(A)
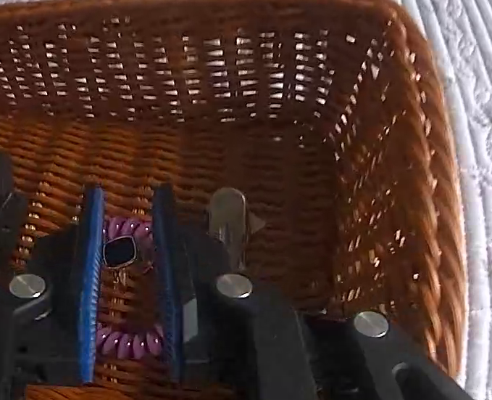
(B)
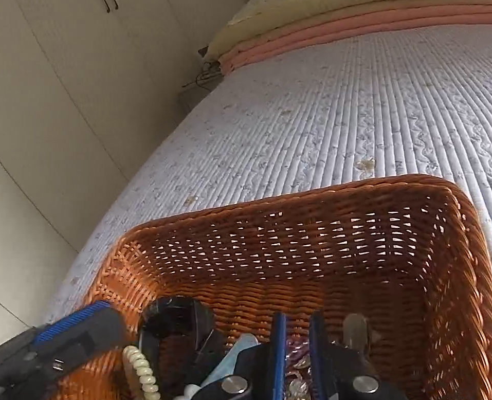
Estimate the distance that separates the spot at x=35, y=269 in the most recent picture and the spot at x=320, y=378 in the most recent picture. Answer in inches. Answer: around 46.4 inches
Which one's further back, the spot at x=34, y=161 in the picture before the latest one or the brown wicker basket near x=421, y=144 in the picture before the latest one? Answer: the spot at x=34, y=161 in the picture before the latest one
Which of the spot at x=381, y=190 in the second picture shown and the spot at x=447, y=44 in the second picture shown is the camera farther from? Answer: the spot at x=447, y=44 in the second picture shown
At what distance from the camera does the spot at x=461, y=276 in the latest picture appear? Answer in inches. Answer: around 4.6 inches
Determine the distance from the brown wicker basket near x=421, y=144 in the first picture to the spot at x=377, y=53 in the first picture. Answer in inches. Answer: around 1.8 inches
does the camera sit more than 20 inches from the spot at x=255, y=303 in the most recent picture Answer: no
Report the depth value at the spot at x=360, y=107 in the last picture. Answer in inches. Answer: around 16.5 inches
